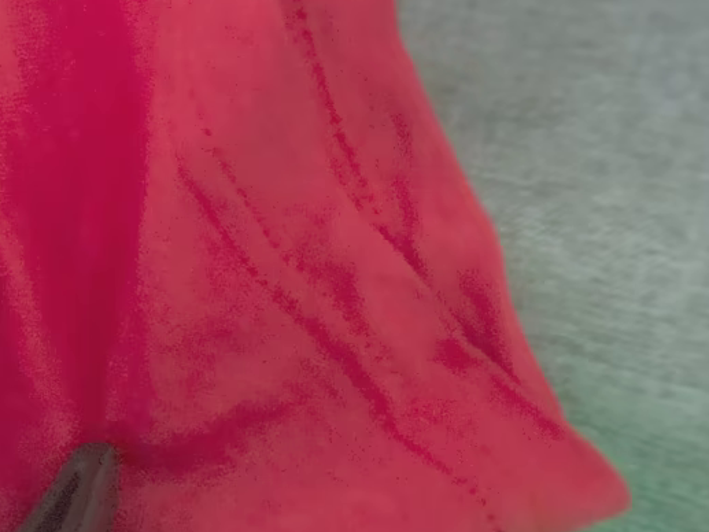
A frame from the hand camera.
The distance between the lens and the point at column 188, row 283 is 3.6 in.
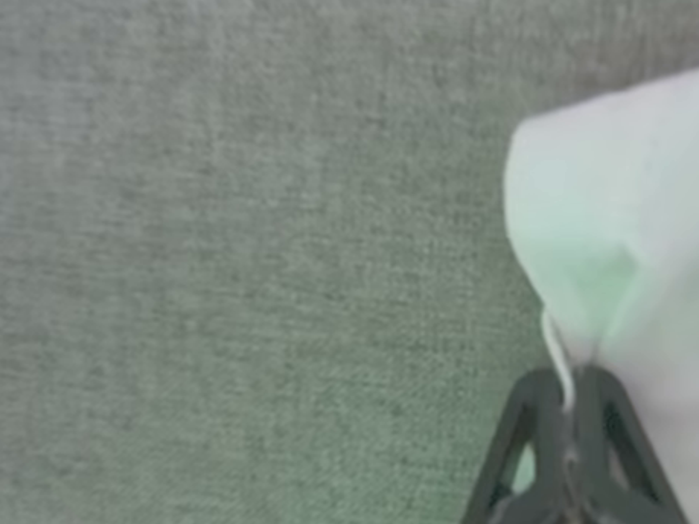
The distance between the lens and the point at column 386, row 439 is 4.4 in.
